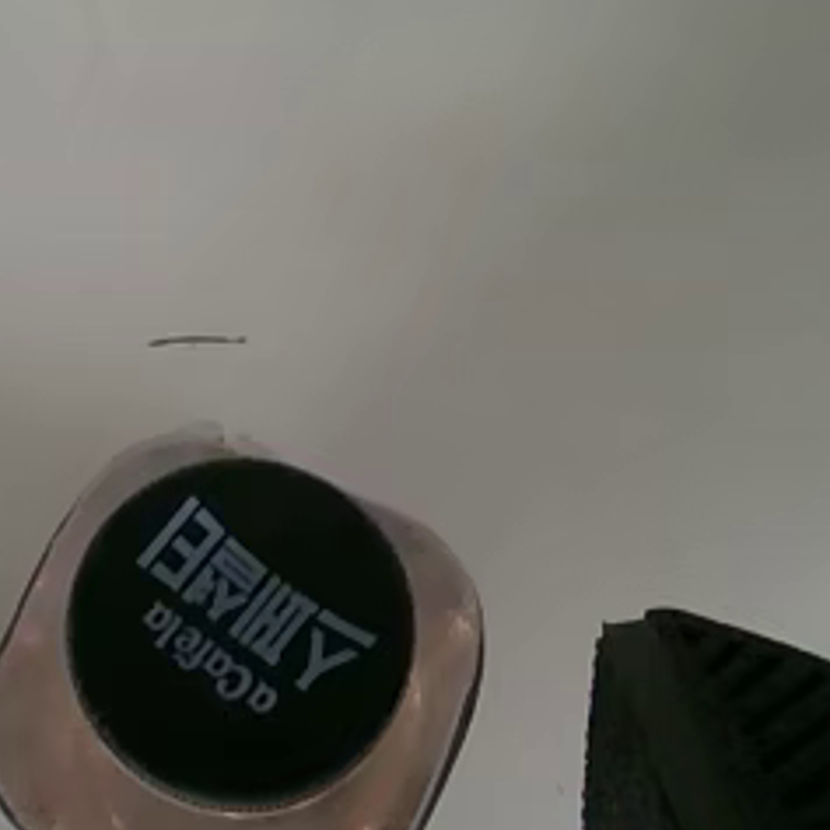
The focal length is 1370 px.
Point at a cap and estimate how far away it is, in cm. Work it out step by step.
Pixel: (236, 597)
Edge pixels: (239, 460), (239, 807)
Size in the image = 807 − 460 = 347 px
Actual size ≈ 4.0 cm
Depth = focal length × actual size ÷ size in the image = 1370 × 4.0 ÷ 347 = 15.8 cm
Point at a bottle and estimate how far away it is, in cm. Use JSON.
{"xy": [236, 667], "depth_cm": 15.7}
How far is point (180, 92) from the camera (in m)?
0.348
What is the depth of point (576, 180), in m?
0.349
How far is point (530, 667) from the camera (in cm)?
32.0
